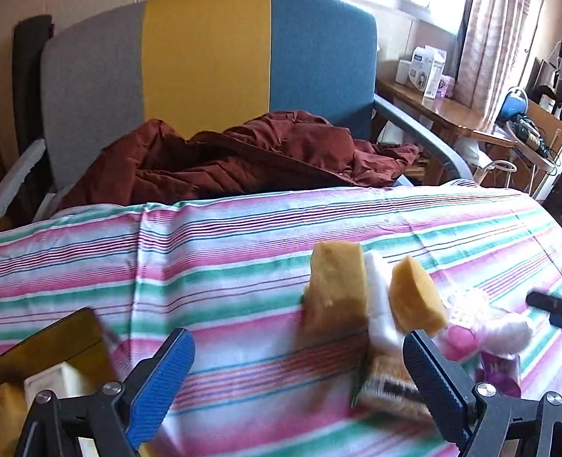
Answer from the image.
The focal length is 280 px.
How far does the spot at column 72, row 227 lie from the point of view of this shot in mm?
310 mm
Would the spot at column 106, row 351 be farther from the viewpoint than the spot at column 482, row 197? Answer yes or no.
No
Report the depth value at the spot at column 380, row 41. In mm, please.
999 mm
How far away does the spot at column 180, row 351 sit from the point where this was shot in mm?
99 mm
